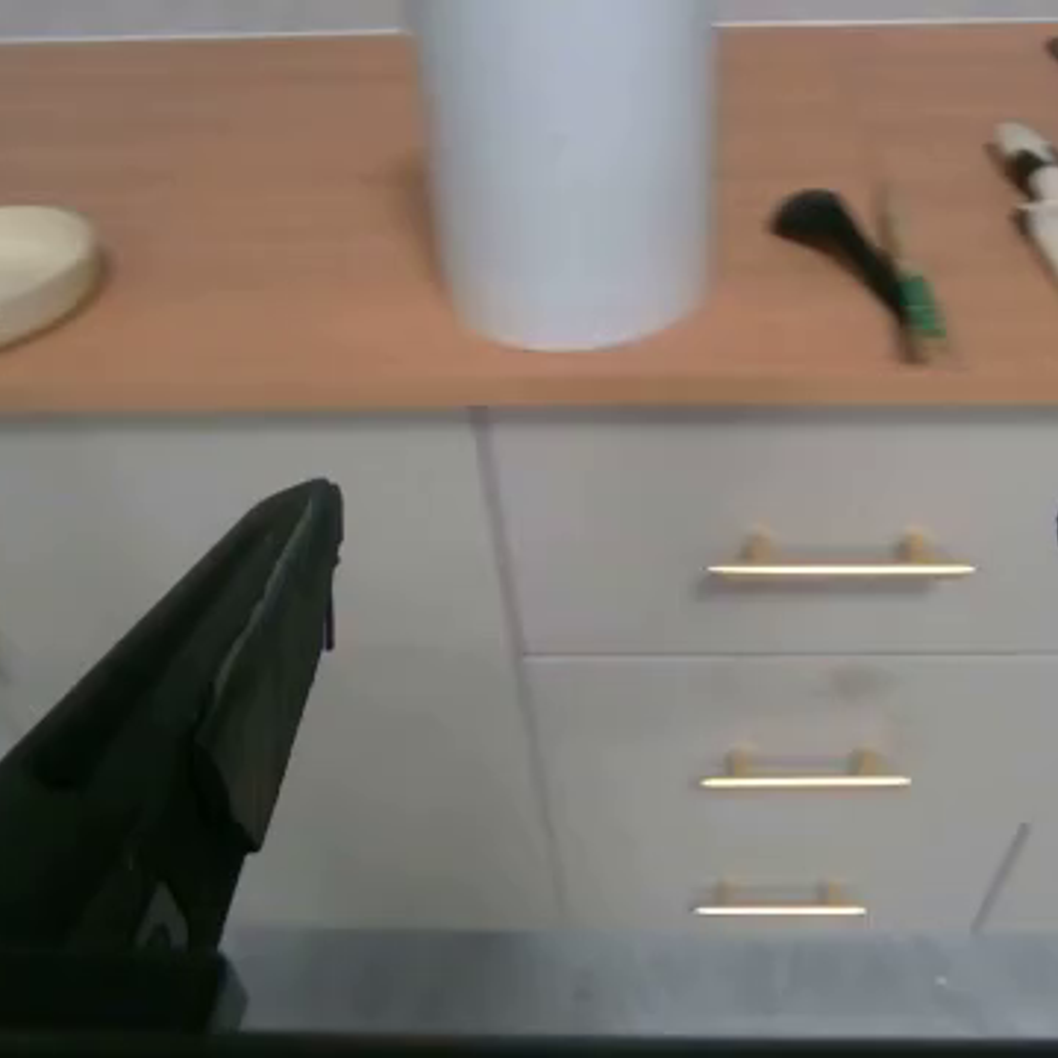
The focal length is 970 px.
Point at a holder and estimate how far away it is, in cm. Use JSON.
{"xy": [562, 163], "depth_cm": 39.8}
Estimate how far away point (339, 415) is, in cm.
46.9
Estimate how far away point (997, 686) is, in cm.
62.4
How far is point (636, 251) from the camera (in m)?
0.434
